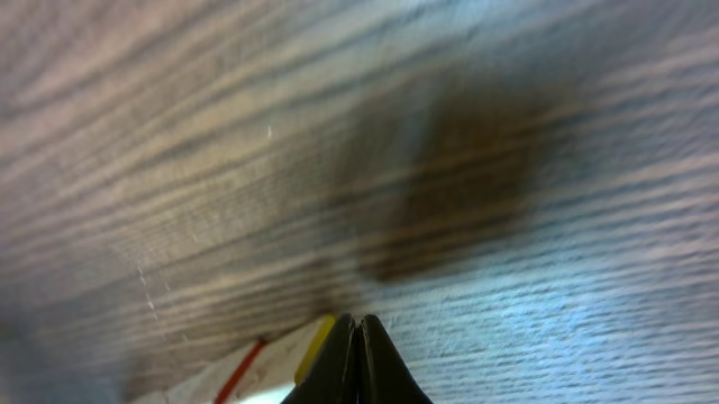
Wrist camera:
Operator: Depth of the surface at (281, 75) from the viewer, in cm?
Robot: 9.8 centimeters
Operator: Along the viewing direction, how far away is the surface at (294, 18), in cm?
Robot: 9.3 centimeters
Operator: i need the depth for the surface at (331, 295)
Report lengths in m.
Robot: 0.116 meters
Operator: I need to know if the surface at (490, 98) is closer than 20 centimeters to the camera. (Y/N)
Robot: Y
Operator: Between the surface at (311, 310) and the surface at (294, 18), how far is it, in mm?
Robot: 87 millimeters
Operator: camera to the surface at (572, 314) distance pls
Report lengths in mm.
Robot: 97 millimeters
